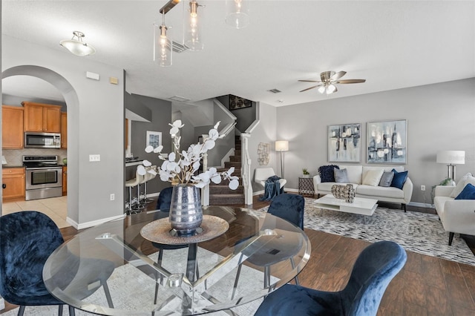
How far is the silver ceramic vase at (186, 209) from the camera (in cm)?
135.3
